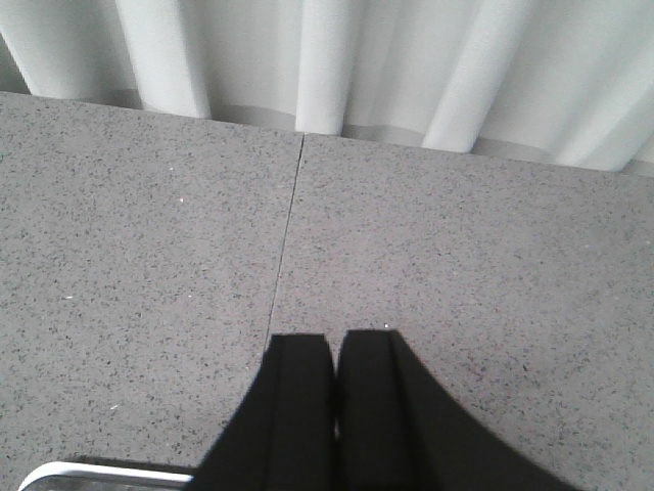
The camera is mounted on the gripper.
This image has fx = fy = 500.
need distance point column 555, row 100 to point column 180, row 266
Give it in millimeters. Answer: Close to 374 mm.
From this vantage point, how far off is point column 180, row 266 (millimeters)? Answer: Roughly 415 mm.
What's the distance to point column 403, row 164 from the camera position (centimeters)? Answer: Approximately 49.3 cm.
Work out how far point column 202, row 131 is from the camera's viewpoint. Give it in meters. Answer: I'd estimate 0.493 m.
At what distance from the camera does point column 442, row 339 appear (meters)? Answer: 0.400 m or so.
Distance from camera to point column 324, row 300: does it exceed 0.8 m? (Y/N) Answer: N.
